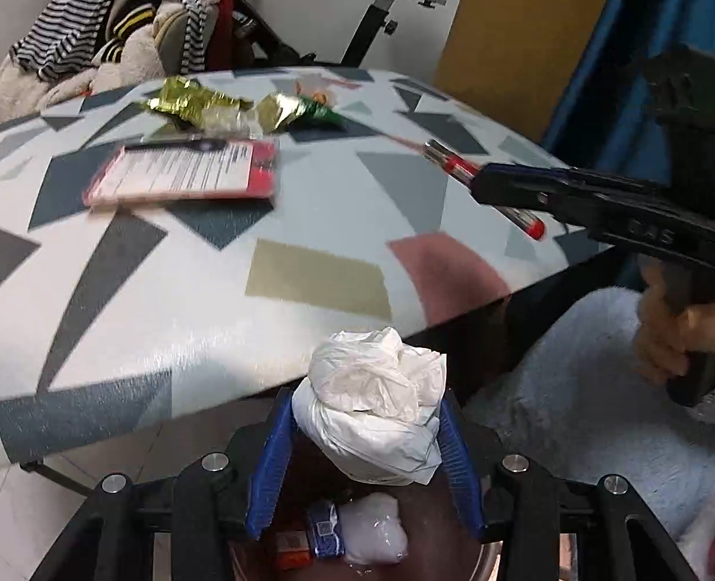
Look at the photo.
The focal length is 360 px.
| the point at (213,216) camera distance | 23.9 centimetres |
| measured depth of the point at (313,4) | 104.9 centimetres |
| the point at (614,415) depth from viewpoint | 22.2 centimetres |
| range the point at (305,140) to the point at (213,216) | 15.6 centimetres |
